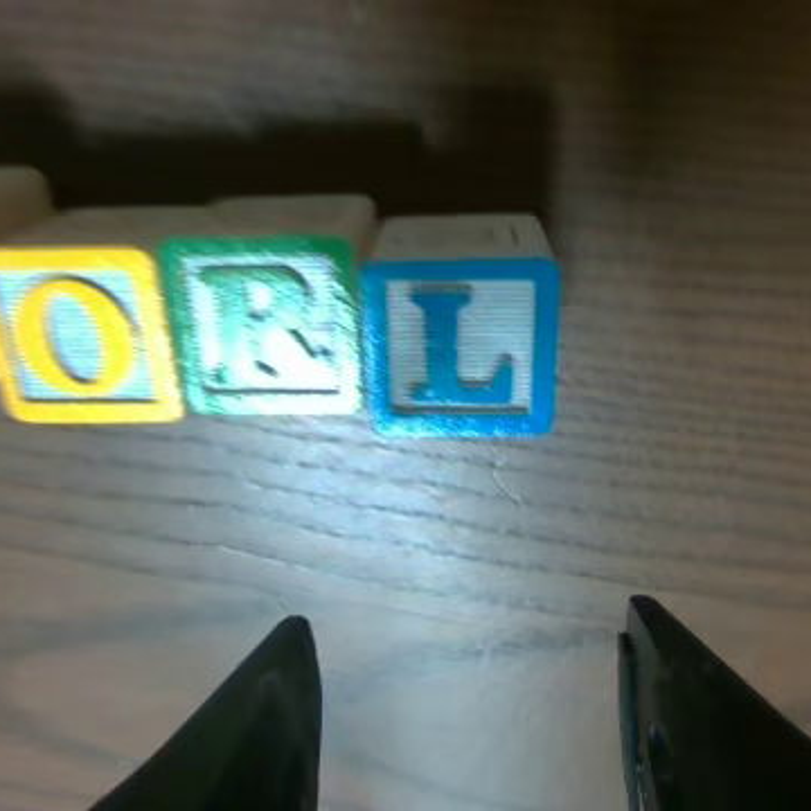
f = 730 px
(1) How far ahead of your fingertips is the cube @ column 260, row 280, counting only the way the gripper faces?
Solution: 4 cm.
(2) How far left/right, up/down and in/out from the fingertips is the blue-edged block @ column 460, row 273?
Solution: 0 cm right, then 4 cm up, then 4 cm forward.
(3) In this camera frame, is the cube @ column 260, row 280 above or below where the gripper is pointing, i.e. should it move up or down?
Solution: Up.
(4) Is the cube @ column 260, row 280 leftward or rightward of the gripper?
Solution: Left.
